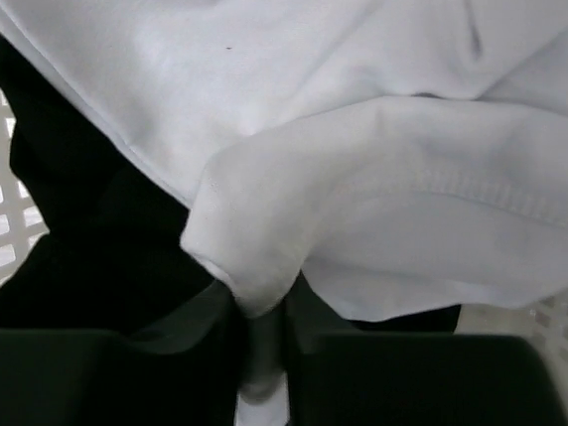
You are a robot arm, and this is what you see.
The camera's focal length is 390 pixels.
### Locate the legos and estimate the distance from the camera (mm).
I can't tell, because I don't see any legos.

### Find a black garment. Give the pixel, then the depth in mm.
(83, 226), 135 mm

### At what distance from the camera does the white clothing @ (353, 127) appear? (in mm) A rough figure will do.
Maybe 121 mm.

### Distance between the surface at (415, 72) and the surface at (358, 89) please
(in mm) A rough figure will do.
About 17 mm, straight-line.

